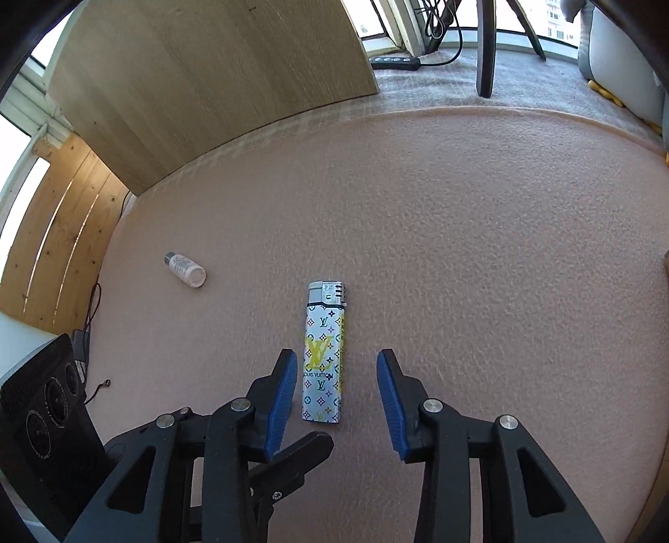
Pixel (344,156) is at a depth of 195 mm.
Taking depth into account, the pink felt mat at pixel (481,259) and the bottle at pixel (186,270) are 228 mm apart.
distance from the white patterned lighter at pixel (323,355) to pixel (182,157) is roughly 404 mm
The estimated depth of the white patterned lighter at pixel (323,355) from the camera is 137 mm.
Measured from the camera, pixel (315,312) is 148 mm away.
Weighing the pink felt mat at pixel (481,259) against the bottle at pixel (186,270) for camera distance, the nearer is the pink felt mat.
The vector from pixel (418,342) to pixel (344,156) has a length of 158 mm.
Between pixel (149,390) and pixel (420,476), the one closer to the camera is pixel (420,476).
